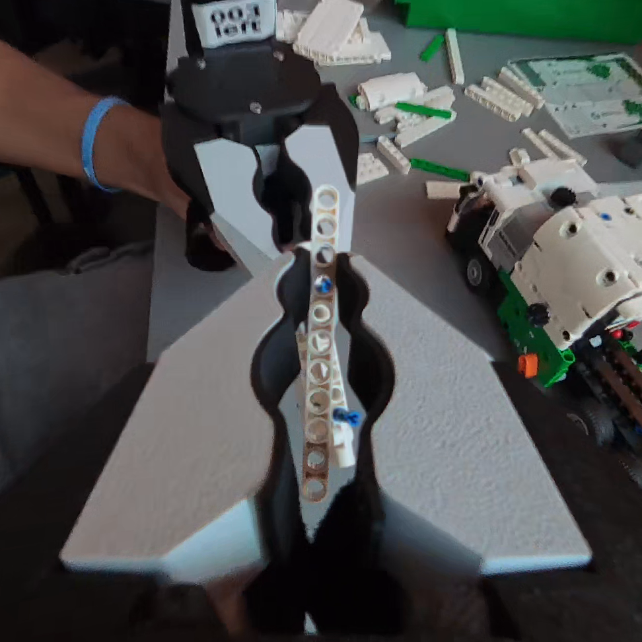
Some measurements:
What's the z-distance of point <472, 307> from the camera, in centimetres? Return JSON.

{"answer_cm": 35.7}

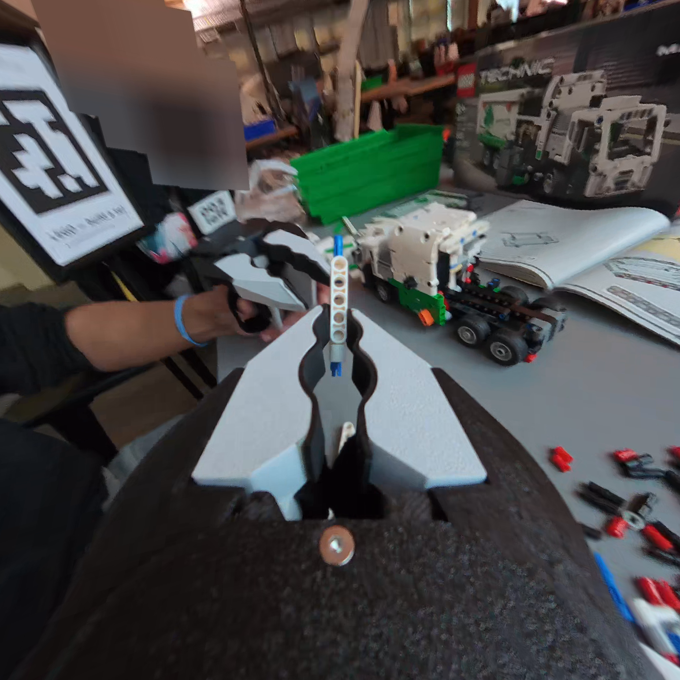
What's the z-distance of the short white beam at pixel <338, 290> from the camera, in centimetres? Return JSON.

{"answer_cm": 13.3}

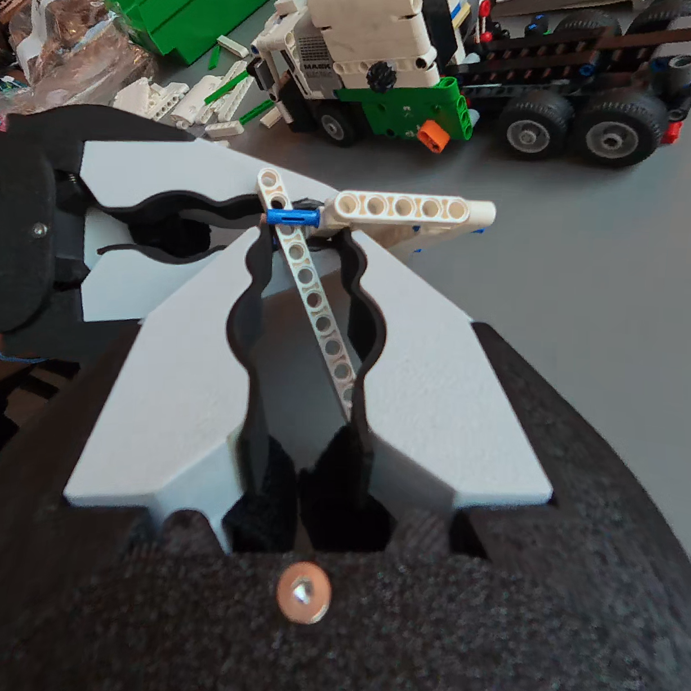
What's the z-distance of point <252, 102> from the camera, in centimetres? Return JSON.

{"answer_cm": 35.1}

